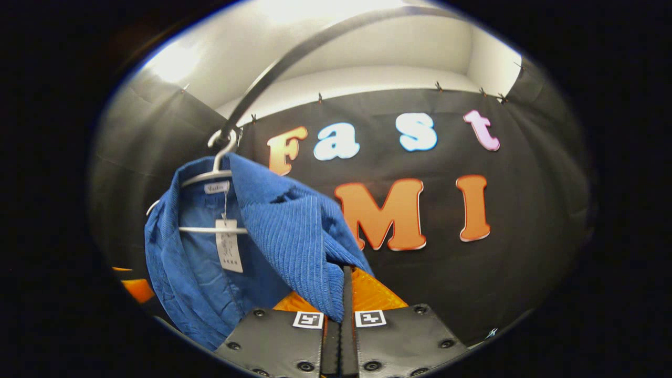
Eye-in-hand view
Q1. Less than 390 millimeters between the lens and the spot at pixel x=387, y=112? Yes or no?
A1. No

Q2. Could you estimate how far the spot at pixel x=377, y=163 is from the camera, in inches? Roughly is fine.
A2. 29 inches

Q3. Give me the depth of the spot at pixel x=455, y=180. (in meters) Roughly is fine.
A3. 0.61 meters

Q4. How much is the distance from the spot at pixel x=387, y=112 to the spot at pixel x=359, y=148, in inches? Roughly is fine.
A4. 12 inches

